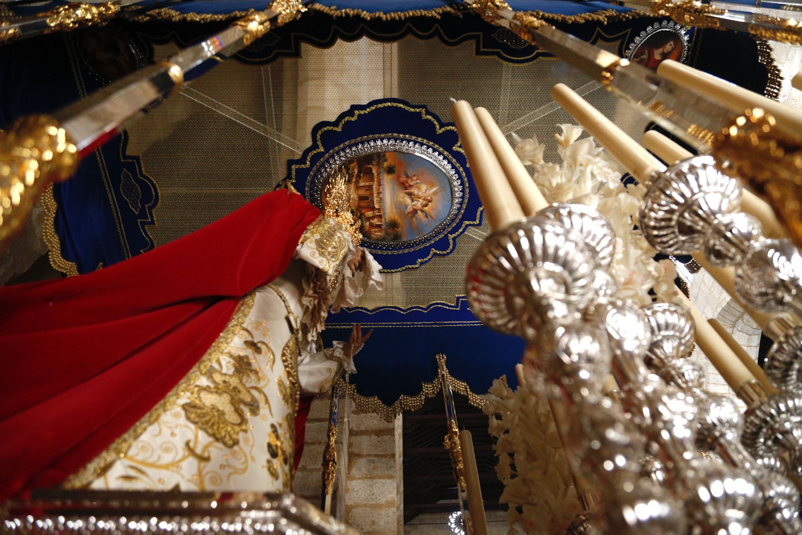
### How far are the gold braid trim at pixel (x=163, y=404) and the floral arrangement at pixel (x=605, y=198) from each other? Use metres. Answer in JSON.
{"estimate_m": 1.25}

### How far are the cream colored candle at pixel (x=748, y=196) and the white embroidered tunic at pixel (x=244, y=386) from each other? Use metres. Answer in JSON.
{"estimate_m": 1.35}

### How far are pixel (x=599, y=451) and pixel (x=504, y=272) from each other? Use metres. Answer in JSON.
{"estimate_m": 0.27}

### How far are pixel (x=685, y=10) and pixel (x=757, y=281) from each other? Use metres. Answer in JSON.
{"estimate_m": 1.94}

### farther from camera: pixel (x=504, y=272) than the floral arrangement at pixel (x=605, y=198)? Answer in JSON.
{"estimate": false}

